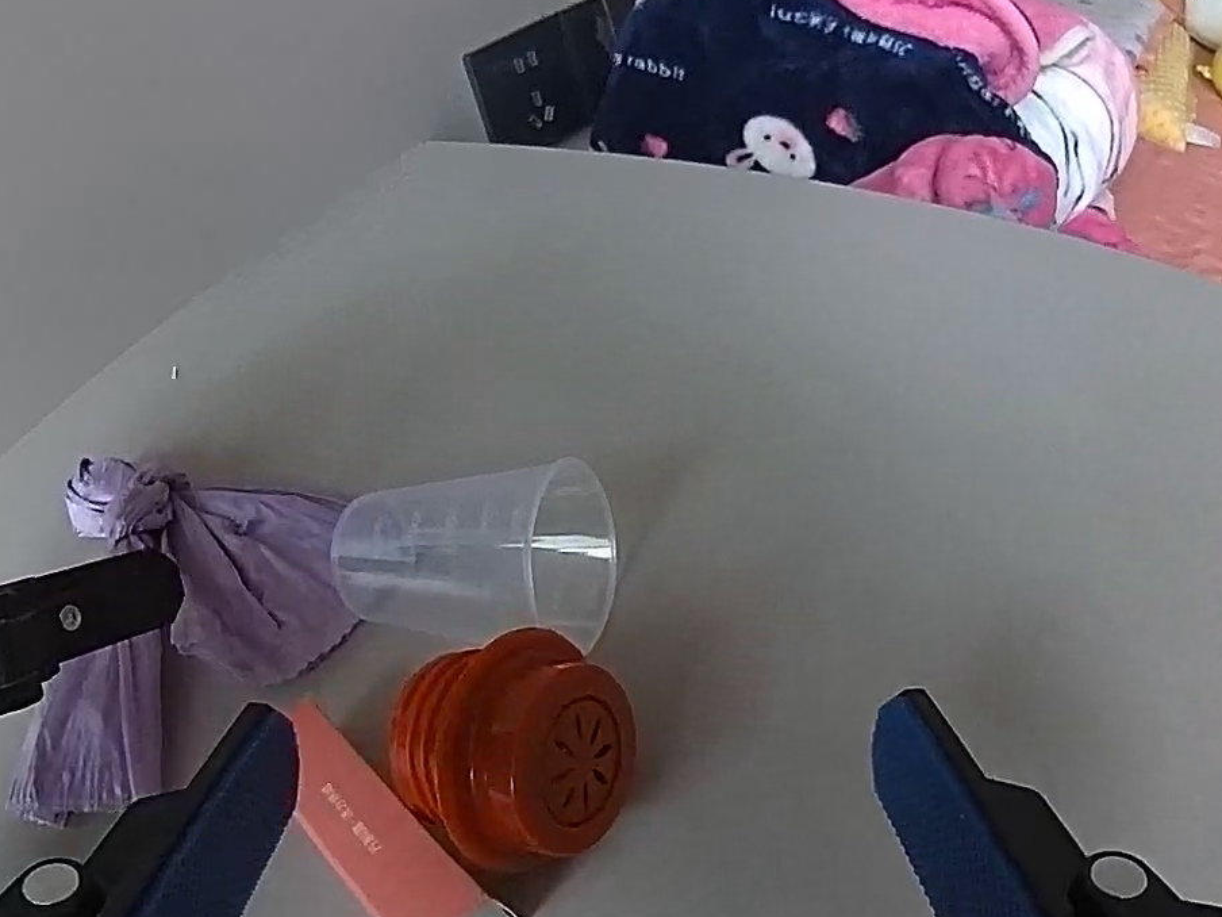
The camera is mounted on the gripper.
grip width for the orange cap: 4.6 centimeters
more remote of the pink flat box and the pale grey table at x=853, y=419: the pale grey table
